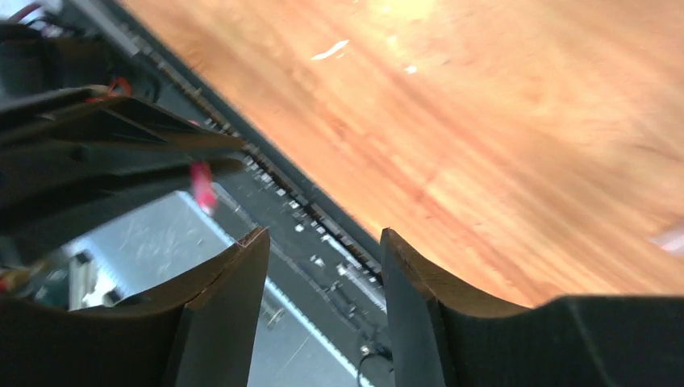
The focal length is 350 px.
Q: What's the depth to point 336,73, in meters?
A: Roughly 0.286 meters.
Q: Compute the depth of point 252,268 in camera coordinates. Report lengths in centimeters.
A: 10.9 centimeters from the camera.
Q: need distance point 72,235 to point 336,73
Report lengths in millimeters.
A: About 211 millimeters.
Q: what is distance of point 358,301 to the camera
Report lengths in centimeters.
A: It's roughly 35.8 centimeters from the lens.
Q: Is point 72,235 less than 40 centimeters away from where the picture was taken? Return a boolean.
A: true
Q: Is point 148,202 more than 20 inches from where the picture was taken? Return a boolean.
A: false
